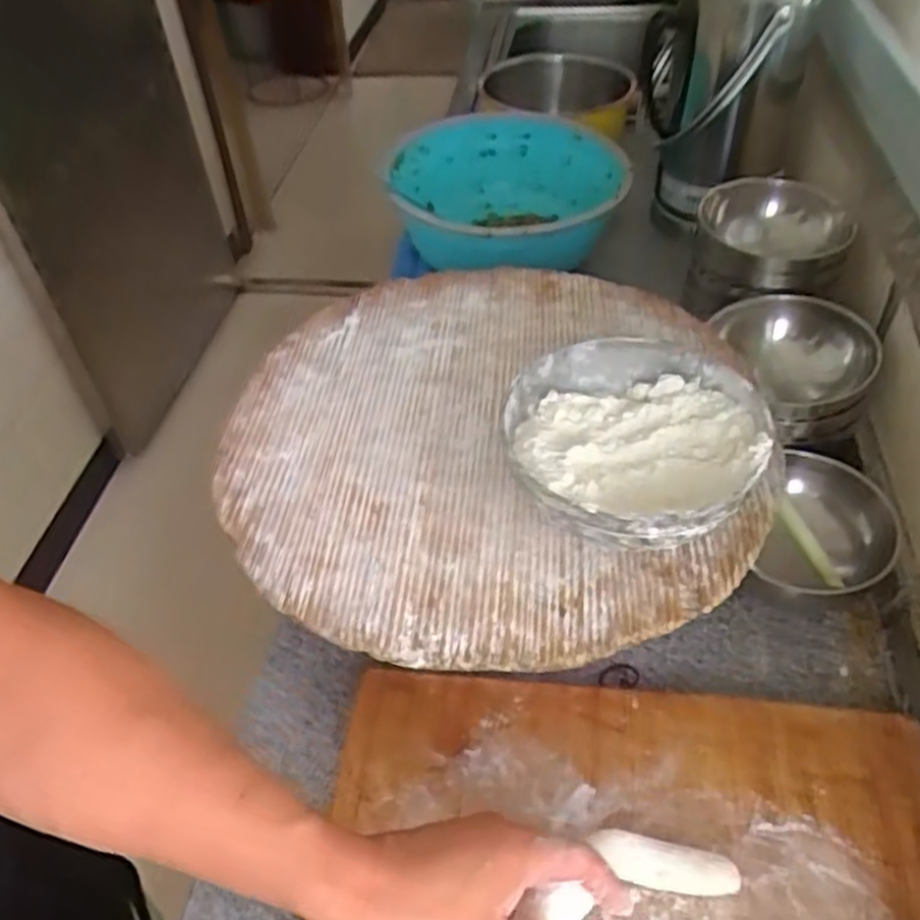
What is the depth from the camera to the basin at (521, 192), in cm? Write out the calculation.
Edges: (382, 178), (632, 178)
Actual span parallel to the image plane ≈ 31.5 cm
Span in the image = 632 - 382 = 250 px
Focal length ≈ 780 px
Depth = focal length · actual span / span in the image = 780 · 31.5 / 250 = 98.3 cm
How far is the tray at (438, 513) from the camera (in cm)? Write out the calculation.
Edges: (215, 472), (784, 472)
Actual span parallel to the image plane ≈ 44.8 cm
Span in the image = 784 - 215 = 569 px
Depth = focal length · actual span / span in the image = 780 · 44.8 / 569 = 61.4 cm
